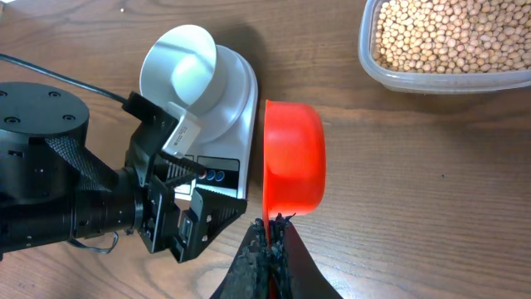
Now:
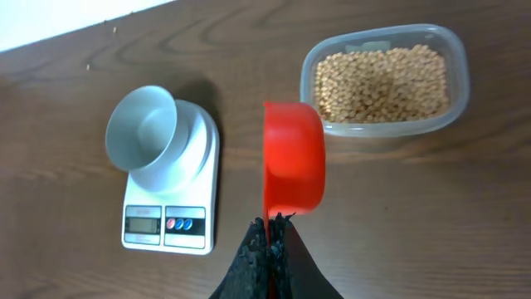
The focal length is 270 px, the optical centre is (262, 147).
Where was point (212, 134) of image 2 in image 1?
[251, 85]
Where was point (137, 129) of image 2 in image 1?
[172, 75]
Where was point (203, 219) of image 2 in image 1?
[237, 172]
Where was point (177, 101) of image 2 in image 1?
[216, 45]
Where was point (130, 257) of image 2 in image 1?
hidden
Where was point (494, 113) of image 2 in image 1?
out of view
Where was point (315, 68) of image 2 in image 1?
[378, 10]
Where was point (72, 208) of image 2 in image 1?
[105, 153]
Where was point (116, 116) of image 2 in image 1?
[150, 59]
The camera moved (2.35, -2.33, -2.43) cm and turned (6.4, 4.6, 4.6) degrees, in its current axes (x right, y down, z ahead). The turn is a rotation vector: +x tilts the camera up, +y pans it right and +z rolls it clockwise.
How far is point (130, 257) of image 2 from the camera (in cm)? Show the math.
Same point in image 1: hidden, so can't triangulate
Estimated depth: about 40.9 cm
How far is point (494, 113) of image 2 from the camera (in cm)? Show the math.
Same point in image 1: out of view, so can't triangulate
Estimated depth: about 30.2 cm
